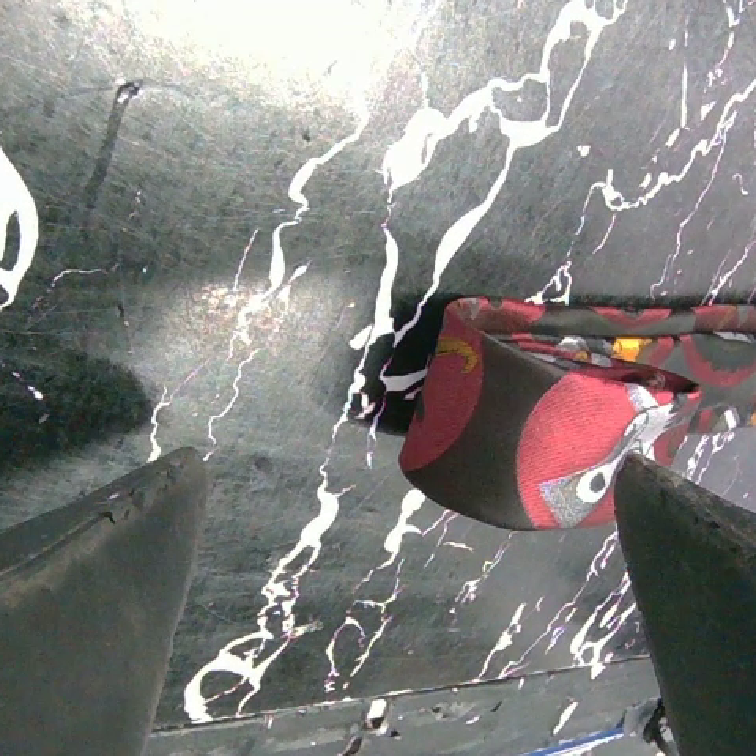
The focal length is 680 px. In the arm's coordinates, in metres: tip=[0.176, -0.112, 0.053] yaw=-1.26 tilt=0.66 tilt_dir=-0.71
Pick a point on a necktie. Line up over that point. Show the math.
Necktie: at (567, 386)
Going straight down, the gripper lands at: (321, 381)
Gap right in the picture ≈ 0.043 m
Gap up in the picture ≈ 0.008 m
Picture right, in the arm's axes = (cos(yaw), sin(yaw)) = (cos(-1.26), sin(-1.26)) = (0.306, -0.952)
Picture up, in the arm's axes = (-sin(yaw), cos(yaw)) = (0.952, 0.306)
Move = gap right × picture right + gap up × picture up = 0.043 × (0.306, -0.952) + 0.008 × (0.952, 0.306) = (0.021, -0.038) m
Target = tip + move = (0.176, -0.112) + (0.021, -0.038) = (0.197, -0.150) m
Distance to move = √(0.021² + (-0.038)²) = 0.043 m
Lined up before the move (within 0.02 m)? 0.043 ≥ 0.02, so no
